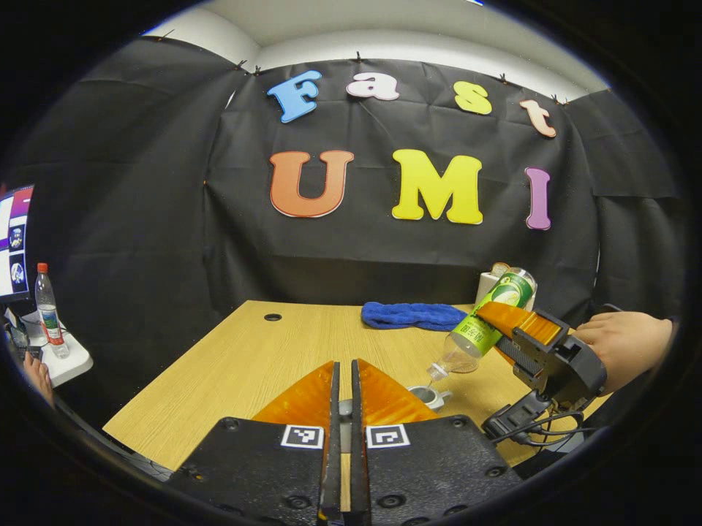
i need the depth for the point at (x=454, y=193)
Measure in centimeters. About 76 cm.
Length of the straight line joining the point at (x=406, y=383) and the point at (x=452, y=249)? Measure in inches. About 22 in.
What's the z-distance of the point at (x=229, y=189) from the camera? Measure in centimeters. About 77 cm.
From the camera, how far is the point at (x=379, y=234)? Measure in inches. About 31 in.
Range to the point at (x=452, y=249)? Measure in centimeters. About 78 cm.
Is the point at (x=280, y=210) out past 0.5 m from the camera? Yes.
